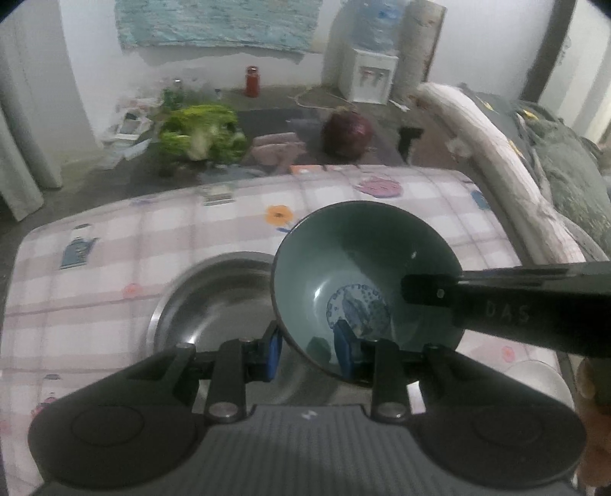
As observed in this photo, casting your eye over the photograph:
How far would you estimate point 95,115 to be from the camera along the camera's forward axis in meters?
1.071

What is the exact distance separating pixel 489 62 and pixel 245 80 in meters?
1.851

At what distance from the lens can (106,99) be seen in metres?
1.143

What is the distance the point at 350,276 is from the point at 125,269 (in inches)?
10.43

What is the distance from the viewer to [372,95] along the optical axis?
5.213 feet

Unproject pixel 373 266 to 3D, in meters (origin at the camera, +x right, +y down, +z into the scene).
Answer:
(0.047, 0.005, 0.196)

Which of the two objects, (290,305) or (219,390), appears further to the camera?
(290,305)

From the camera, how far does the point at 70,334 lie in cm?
23.5

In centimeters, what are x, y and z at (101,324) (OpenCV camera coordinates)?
(-22.8, 7.2, 24.9)

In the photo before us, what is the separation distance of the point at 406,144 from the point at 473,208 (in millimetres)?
452

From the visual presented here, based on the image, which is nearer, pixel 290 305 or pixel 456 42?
pixel 290 305

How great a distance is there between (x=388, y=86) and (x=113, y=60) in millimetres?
1764

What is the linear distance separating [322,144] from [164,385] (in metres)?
0.549

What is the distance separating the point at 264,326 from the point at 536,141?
0.752m

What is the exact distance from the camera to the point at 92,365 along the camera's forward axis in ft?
0.730

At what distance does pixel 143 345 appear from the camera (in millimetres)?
245

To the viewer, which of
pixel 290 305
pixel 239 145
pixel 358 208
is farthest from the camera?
pixel 239 145

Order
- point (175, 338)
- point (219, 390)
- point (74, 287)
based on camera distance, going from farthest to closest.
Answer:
1. point (74, 287)
2. point (175, 338)
3. point (219, 390)

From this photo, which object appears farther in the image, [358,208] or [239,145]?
[239,145]

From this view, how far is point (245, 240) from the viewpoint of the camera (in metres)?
0.328

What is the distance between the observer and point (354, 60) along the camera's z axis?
136.5cm

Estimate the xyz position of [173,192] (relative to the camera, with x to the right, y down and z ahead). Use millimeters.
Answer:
(-198, -99, 381)

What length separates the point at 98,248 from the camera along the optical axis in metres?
0.302
